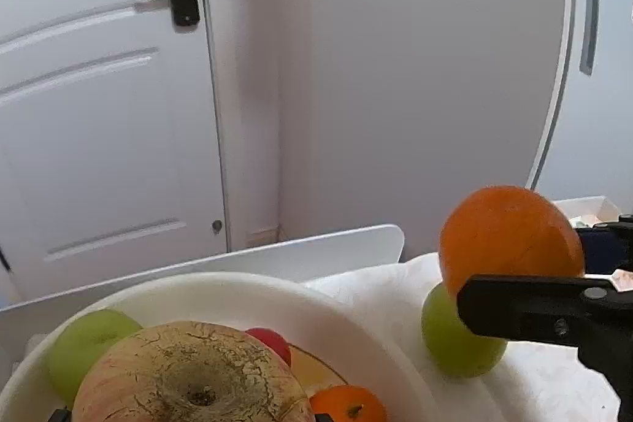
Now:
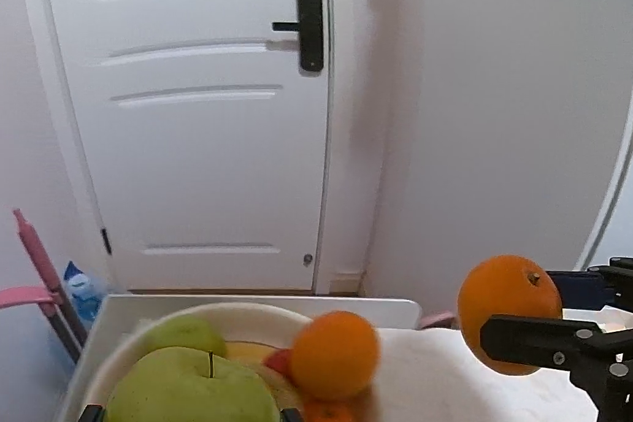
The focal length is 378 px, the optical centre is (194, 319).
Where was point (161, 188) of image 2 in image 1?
[46, 186]
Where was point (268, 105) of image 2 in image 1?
[147, 71]
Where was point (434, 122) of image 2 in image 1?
[332, 51]
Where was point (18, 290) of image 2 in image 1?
out of view
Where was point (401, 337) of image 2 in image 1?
[386, 276]
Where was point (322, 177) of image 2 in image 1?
[217, 136]
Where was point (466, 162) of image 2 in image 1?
[377, 84]
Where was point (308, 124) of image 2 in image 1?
[193, 83]
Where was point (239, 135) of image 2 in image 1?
[120, 109]
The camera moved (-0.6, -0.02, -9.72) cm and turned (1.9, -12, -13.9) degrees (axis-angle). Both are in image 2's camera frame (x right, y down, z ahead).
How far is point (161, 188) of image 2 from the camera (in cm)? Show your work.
Match in image 1: (46, 186)
Lens distortion: too large to triangulate
Depth by eye ≈ 115.7 cm
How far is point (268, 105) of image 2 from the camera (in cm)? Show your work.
Match in image 1: (147, 71)
Lens distortion: too large to triangulate
Depth by eye ≈ 91.9 cm
